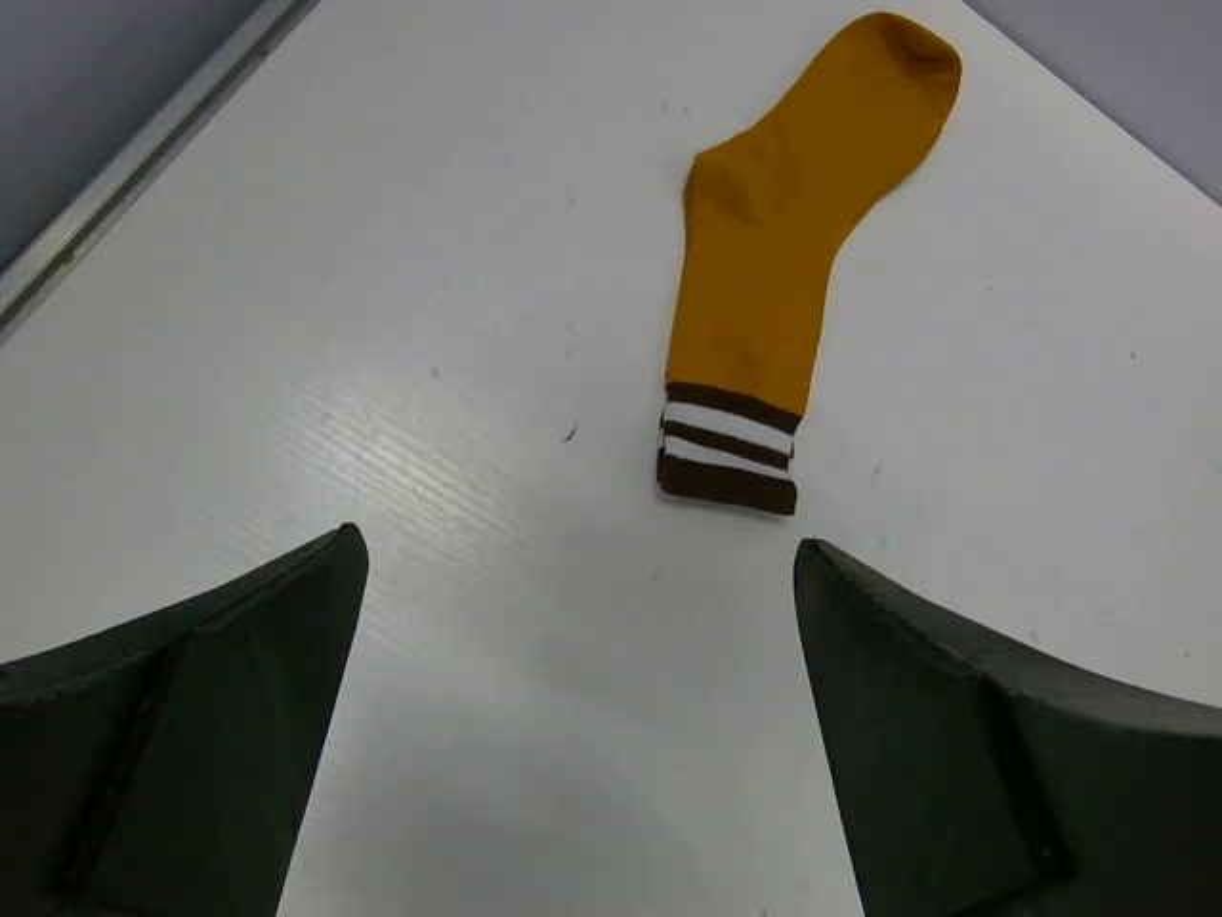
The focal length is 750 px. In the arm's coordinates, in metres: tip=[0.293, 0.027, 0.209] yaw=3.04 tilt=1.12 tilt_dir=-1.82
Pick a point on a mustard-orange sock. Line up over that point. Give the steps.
Mustard-orange sock: pixel (793, 251)
Going straight down, the gripper lands at: (474, 594)
Offset right in the picture ≈ 0.158 m
Offset up in the picture ≈ 0.183 m
Picture right, in the arm's axes = (cos(yaw), sin(yaw)) = (cos(3.04), sin(3.04)) = (-0.995, 0.101)
Picture up, in the arm's axes = (-sin(yaw), cos(yaw)) = (-0.101, -0.995)
Move = offset right × picture right + offset up × picture up = 0.158 × (-0.995, 0.101) + 0.183 × (-0.101, -0.995) = (-0.176, -0.166) m
Goal = tip + move = (0.293, 0.027) + (-0.176, -0.166) = (0.117, -0.139) m
Length of the move = √((-0.176)² + (-0.166)²) = 0.242 m
Lined up before the move (within 0.02 m)? 0.242 ≥ 0.02, so no
